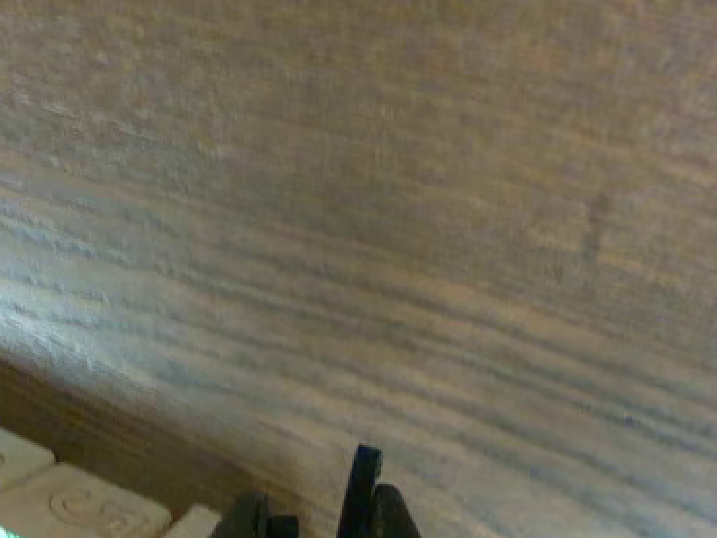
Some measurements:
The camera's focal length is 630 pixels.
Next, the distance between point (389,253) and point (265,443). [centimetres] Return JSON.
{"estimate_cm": 4.6}
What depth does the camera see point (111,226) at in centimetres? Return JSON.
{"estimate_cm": 13.0}
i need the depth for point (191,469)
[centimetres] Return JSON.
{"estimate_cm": 12.9}
